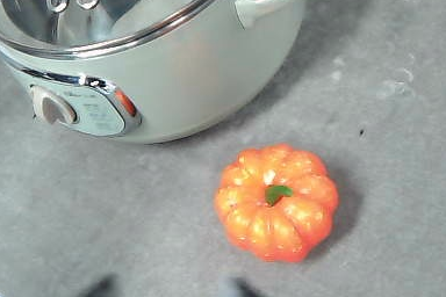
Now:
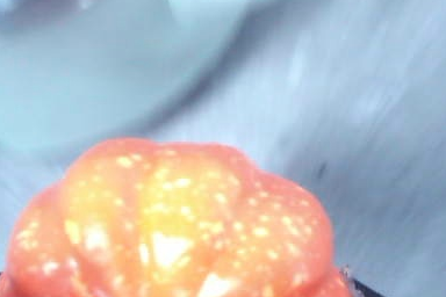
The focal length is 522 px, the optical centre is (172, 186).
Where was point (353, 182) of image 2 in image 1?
[385, 137]
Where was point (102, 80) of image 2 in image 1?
[206, 69]
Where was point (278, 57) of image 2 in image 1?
[323, 67]
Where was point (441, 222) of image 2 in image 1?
out of view
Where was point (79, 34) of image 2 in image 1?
[193, 33]
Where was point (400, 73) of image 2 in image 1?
[410, 65]
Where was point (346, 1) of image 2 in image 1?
[367, 27]
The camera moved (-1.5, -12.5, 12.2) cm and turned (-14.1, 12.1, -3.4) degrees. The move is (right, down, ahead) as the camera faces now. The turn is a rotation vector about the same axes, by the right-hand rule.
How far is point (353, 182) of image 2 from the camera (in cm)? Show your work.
Same point in image 1: (385, 137)
Lens distortion: small
Corrected for the turn = (385, 137) rotated by (14.1, -12.1, 3.4) degrees = (278, 18)
Parallax in y = 18 - 182 = -164 px
Pixels from centre = 18 - 186 = -168 px
Depth = (focal length · move down - pixels from centre · move ahead) / parallax = (522 · (-12.5) - (-168) · 12.2) / (-164) = (-6525 - (-2049.6)) / (-164) = -4475.4 / (-164) = 27.3 cm
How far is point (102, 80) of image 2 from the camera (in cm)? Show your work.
Same point in image 1: (206, 69)
Lens distortion: small
Corrected for the turn = (206, 69) rotated by (14.1, -12.1, 3.4) degrees = (104, -80)
Parallax in y = -80 - 80 = -160 px
Pixels from centre = -80 - 186 = -266 px
Depth = (focal length · move down - pixels from centre · move ahead) / parallax = (522 · (-12.5) - (-266) · 12.2) / (-160) = (-6525 - (-3245.2)) / (-160) = -3279.8 / (-160) = 20.5 cm
